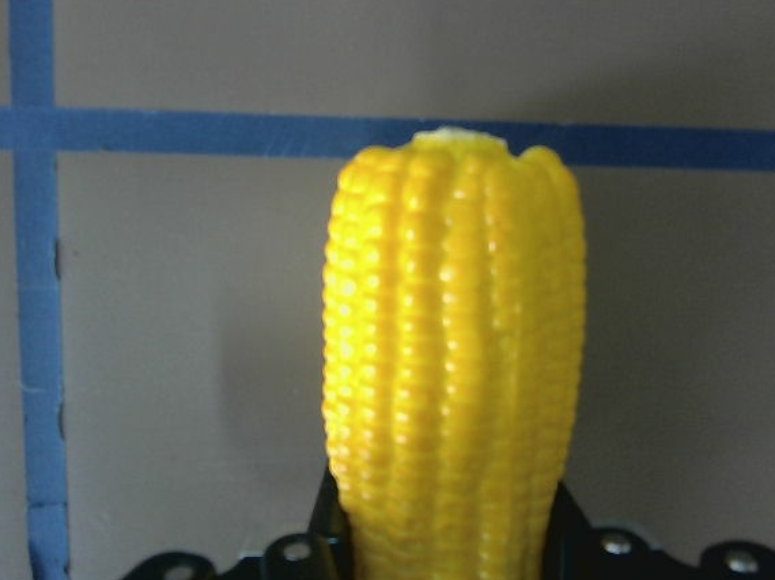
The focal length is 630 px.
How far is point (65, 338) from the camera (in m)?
0.151
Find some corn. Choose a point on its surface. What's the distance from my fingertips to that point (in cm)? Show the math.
Where the fingertips would meet: pixel (434, 489), depth ≈ 16.0 cm
Corn: pixel (453, 317), depth ≈ 11.0 cm
Ahead = object depth - fingertip depth = 11.0 - 16.0 = -5.0 cm
Right of the fingertips ≈ 0.0 cm
Down from the fingertips ≈ -4.9 cm
Total distance = sqrt(ahead^2 + right^2 + down^2) = sqrt((-5.0)^2 + 0.0^2 + (-4.9)^2) = 7.0 cm
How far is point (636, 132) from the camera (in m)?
0.150
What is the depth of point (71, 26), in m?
0.142
